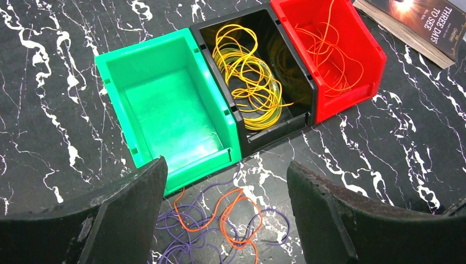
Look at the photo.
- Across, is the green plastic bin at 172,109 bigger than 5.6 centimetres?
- yes
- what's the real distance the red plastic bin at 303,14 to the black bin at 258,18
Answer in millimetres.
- Looks like 95 millimetres.
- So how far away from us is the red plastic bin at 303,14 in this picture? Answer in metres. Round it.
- 0.38 metres, roughly.
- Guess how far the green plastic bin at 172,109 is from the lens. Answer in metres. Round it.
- Roughly 0.35 metres from the viewpoint.
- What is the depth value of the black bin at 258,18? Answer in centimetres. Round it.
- Roughly 34 centimetres from the viewpoint.
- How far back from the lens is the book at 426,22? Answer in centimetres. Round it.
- Depth: 45 centimetres.
